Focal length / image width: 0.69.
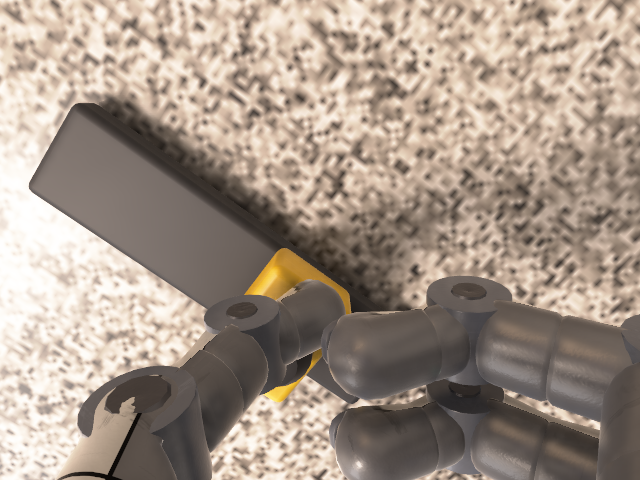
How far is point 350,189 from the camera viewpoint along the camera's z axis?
0.16m

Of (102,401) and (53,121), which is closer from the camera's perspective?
(102,401)

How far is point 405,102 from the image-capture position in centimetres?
15.2

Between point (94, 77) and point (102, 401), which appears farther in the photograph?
point (94, 77)

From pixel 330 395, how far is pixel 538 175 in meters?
0.12

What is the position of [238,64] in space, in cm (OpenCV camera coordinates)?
(-2.7, -5.9, 15.0)

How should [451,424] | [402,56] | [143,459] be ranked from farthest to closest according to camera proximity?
[402,56] > [451,424] > [143,459]

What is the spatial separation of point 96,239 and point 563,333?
0.16 meters

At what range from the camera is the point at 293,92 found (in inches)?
5.97

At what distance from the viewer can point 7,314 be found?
0.583 ft

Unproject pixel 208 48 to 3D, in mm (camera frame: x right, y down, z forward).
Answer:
(-37, -63, 148)

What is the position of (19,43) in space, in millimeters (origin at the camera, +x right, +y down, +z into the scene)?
(-100, -65, 149)

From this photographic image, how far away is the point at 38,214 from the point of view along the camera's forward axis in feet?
0.54

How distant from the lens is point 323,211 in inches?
6.42

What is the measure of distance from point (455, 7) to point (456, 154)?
47mm

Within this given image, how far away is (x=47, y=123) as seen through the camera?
156 millimetres

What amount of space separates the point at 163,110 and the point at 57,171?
0.130 feet

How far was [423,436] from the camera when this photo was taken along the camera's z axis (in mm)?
88

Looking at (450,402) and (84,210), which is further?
(84,210)

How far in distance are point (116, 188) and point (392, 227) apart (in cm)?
9.6

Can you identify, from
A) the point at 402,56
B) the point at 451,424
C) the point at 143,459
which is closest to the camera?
the point at 143,459

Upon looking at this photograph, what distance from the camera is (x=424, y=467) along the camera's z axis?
8.8cm

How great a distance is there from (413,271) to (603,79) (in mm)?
90
